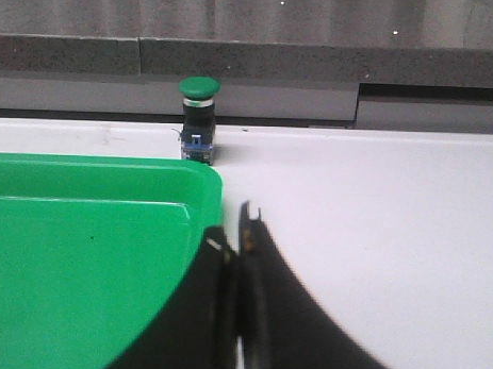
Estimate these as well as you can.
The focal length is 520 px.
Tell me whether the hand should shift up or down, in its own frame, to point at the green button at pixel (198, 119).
down

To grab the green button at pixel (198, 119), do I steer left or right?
left

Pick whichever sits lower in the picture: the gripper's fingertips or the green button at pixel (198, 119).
the gripper's fingertips

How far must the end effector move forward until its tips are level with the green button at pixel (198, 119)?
roughly 342 mm

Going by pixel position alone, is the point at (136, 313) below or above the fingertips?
below

